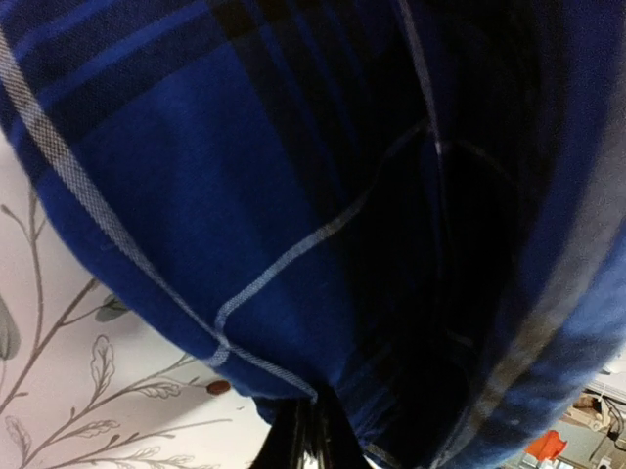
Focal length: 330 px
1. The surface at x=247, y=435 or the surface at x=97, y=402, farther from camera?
the surface at x=247, y=435
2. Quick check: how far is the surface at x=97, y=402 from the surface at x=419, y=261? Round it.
4 inches
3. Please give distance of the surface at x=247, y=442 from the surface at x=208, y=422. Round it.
1 inch
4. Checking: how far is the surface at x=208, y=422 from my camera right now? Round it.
4 inches
